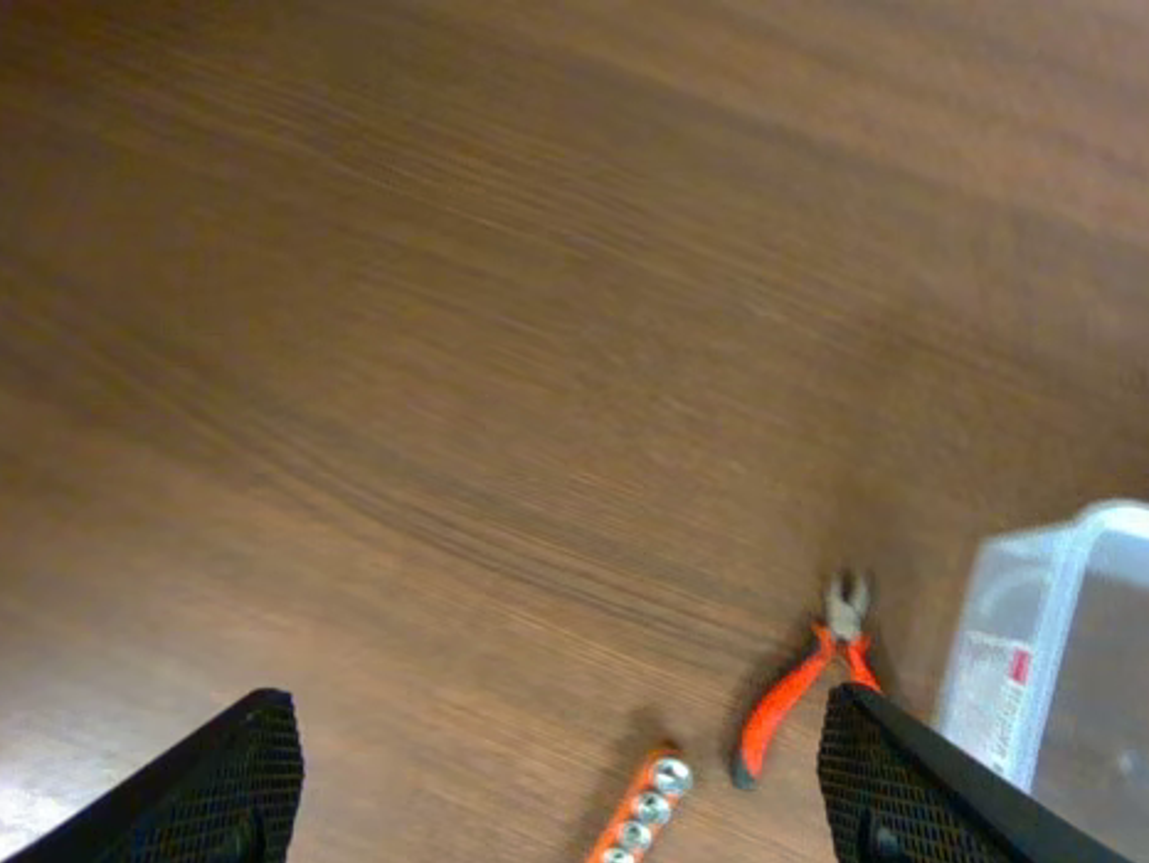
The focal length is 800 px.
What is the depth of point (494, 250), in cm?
41.8
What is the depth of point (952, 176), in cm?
41.5
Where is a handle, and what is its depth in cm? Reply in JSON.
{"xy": [787, 691], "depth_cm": 36.9}
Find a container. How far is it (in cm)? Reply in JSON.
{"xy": [1147, 681], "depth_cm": 37.2}
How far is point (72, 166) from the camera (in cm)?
43.6
